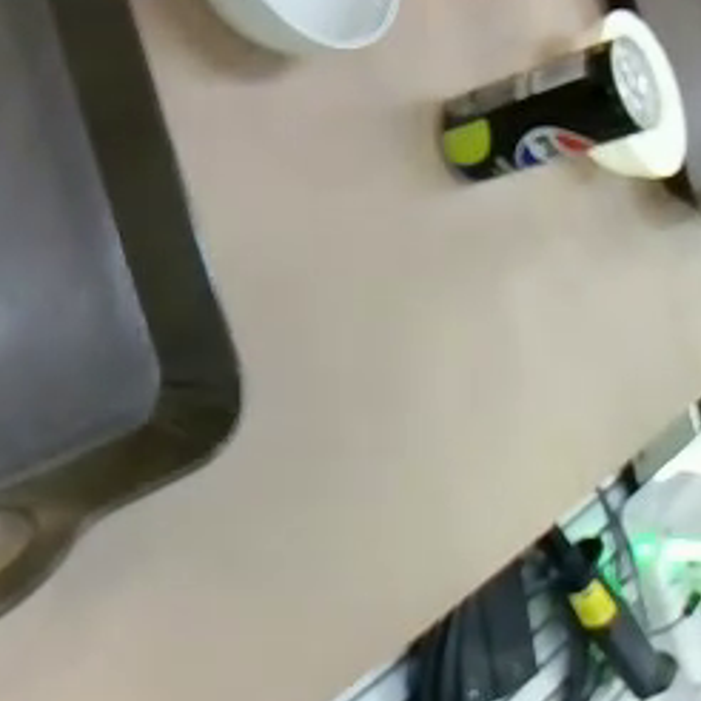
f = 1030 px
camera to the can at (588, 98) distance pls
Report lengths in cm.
48.3 centimeters

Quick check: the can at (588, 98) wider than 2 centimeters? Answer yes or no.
yes

